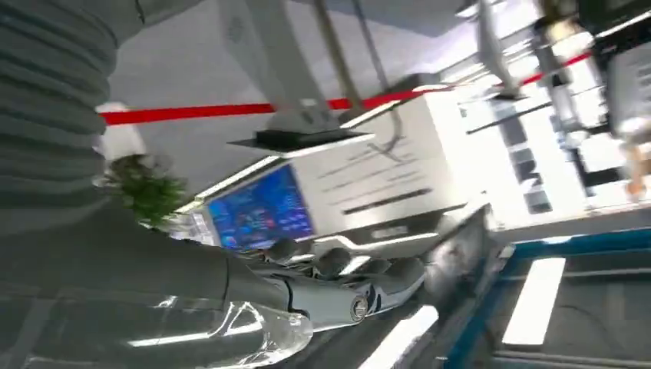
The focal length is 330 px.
The scene depth at the spot at (609, 44) is 1.37 metres.
The camera sees the spot at (543, 54) at a depth of 1.55 metres.
Of the spot at (257, 33) and the spot at (387, 254), the lower depth value goes to the spot at (257, 33).
The distance from the spot at (257, 33) to the spot at (609, 44) is 1.43 metres.
